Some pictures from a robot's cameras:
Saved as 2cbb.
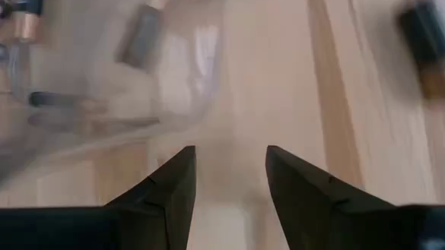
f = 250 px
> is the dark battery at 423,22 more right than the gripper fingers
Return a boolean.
True
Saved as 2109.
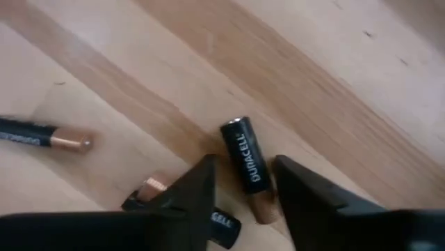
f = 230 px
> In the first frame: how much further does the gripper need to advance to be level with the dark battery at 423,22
About 0.024 m
